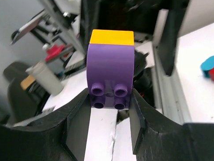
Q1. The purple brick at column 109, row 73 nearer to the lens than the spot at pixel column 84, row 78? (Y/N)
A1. Y

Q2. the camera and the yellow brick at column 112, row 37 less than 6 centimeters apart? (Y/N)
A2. N

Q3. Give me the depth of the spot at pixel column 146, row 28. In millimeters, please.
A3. about 221 millimeters

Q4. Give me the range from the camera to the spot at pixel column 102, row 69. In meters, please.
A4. about 0.115 meters

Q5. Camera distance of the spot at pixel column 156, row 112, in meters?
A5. about 0.091 meters

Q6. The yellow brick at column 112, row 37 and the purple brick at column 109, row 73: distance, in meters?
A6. about 0.027 meters

